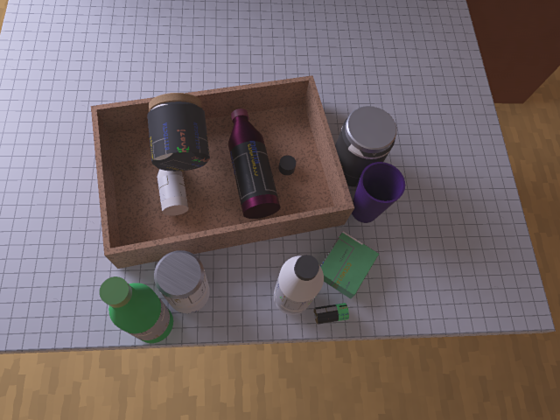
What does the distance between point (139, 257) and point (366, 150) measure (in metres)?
0.384

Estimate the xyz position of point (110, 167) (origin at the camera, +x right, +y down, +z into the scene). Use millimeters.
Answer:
(-287, -72, 762)

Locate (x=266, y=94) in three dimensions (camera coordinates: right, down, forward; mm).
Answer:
(-24, -207, 801)

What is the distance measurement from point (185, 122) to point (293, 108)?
10.01 inches

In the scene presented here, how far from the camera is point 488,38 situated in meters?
1.587

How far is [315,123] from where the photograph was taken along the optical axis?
2.638 feet

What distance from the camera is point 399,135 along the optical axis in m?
0.852

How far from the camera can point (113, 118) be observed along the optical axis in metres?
0.766

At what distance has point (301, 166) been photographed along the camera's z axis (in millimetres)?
806

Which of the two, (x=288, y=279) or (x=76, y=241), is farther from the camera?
(x=76, y=241)

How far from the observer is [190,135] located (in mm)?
670

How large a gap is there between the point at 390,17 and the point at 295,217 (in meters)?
0.552

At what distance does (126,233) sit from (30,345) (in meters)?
0.212

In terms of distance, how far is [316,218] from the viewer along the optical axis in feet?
2.320

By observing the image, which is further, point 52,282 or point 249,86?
point 249,86

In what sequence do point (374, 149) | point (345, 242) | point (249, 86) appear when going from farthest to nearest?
1. point (249, 86)
2. point (345, 242)
3. point (374, 149)

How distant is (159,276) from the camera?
1.942 feet
